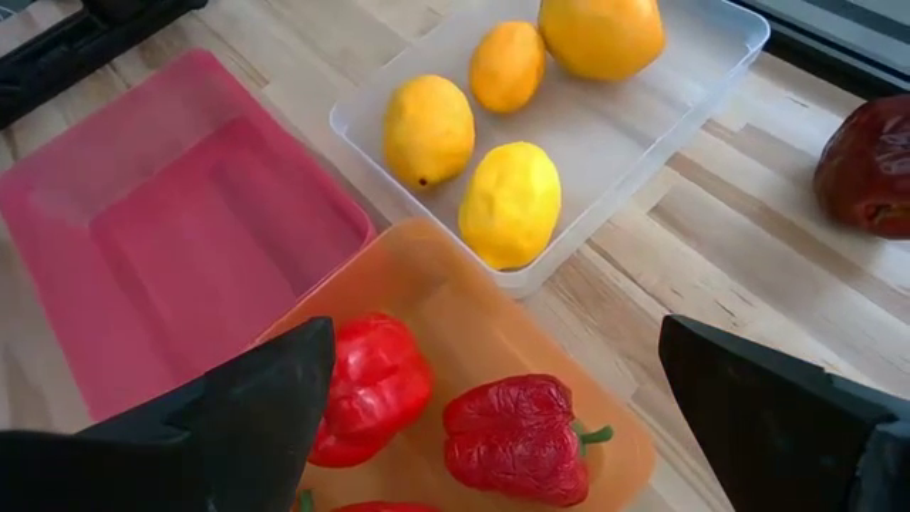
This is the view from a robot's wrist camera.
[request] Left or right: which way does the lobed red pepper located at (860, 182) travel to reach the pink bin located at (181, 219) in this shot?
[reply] Left.
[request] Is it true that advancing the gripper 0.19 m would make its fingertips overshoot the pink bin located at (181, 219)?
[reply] No.
